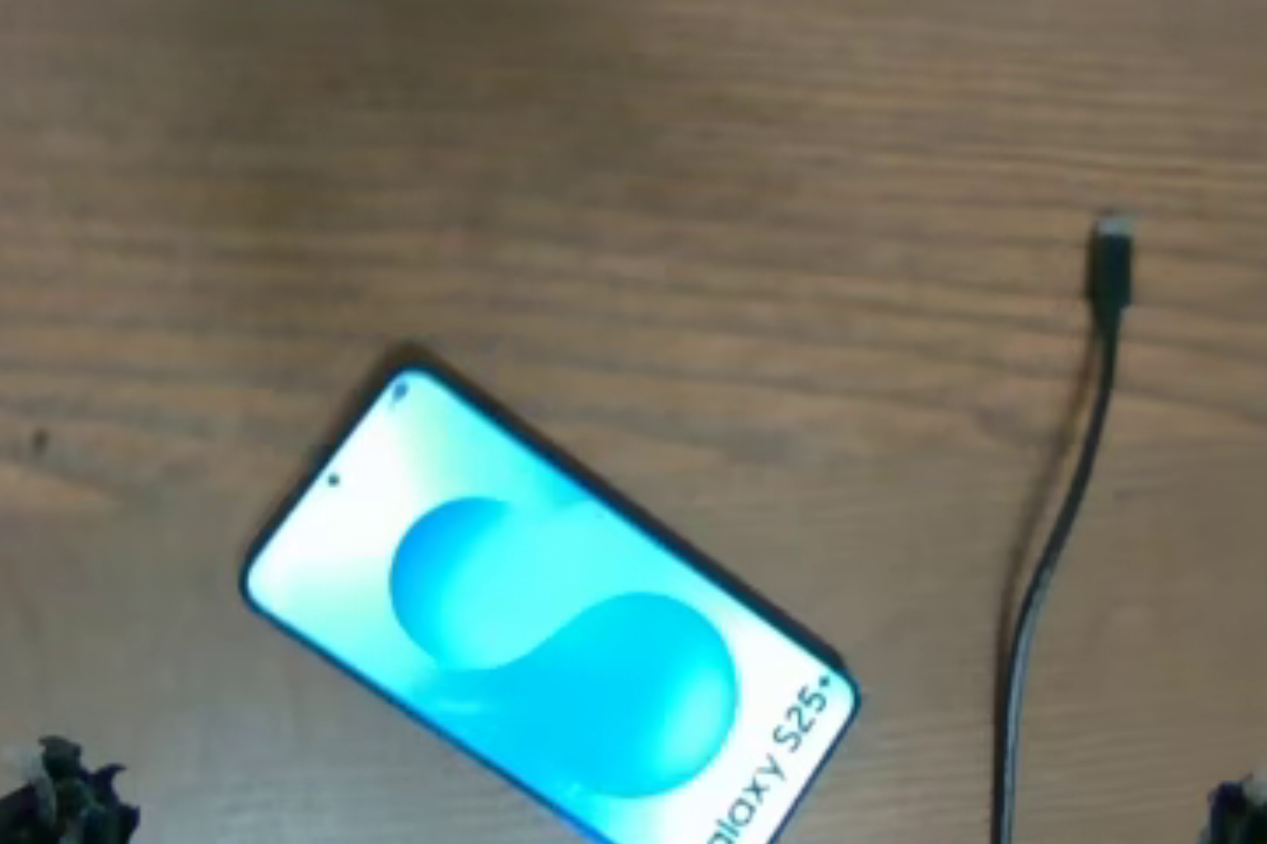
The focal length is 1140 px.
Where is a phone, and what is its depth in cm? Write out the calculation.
Position in the image: (460, 565)
Opposite edges: (318, 466), (802, 794)
Size in pixels = √((802 − 318)² + (794 − 466)²) = 585 px
Actual size ≈ 15.7 cm
Distance from the camera = focal length × actual size / size in pixels = 1140 × 15.7 / 585 = 30.6 cm
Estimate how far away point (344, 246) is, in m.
0.301
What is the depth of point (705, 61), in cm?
32.8
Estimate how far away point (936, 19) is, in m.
0.346
